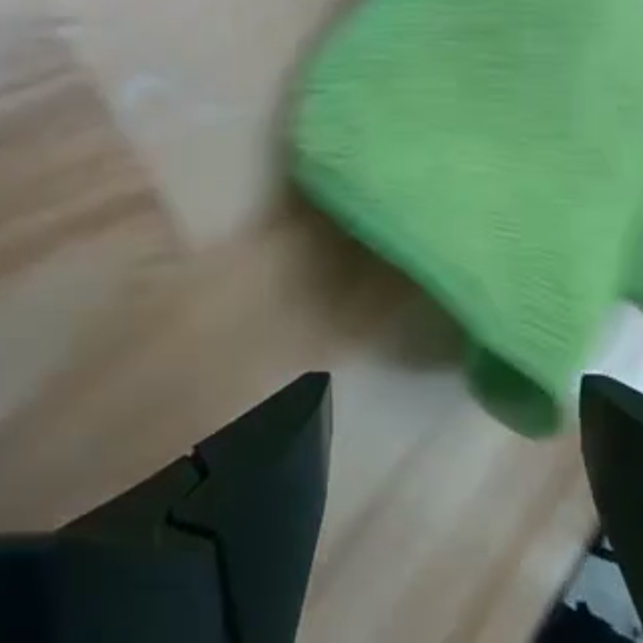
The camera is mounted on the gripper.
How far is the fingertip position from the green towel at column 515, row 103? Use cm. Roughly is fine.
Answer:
Distance is 6 centimetres.
